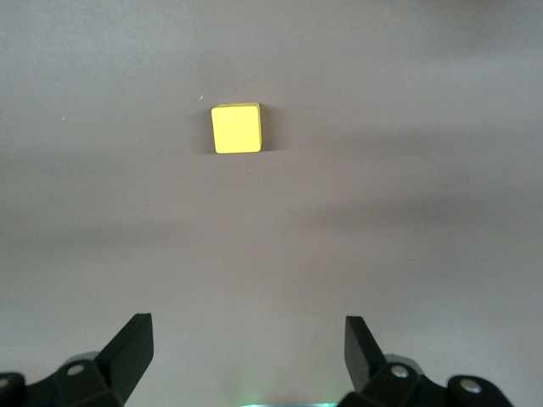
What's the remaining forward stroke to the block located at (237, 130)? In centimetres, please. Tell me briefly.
Roughly 20.6 centimetres.
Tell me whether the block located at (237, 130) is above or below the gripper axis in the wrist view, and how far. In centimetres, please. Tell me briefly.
11.7 centimetres up.
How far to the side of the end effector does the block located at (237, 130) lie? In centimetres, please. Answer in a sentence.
It's 2.6 centimetres left.
